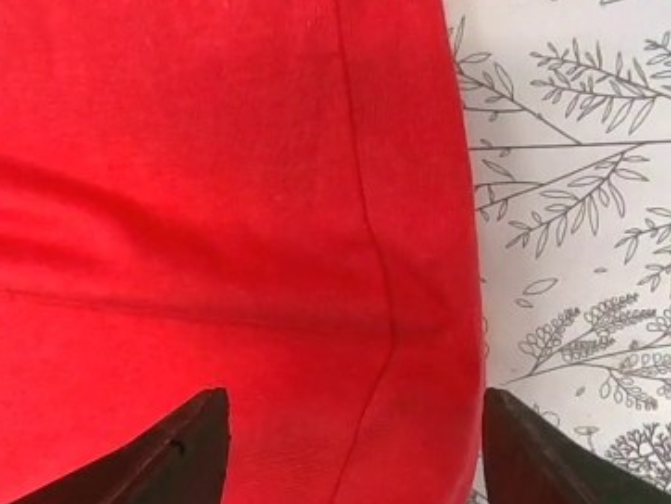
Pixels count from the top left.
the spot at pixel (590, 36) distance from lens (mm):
180
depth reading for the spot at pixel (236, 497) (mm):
213
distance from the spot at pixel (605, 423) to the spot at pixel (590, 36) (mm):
104
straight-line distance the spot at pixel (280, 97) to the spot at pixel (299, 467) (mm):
104
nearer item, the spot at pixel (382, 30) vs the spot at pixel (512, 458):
spot at pixel (512, 458)
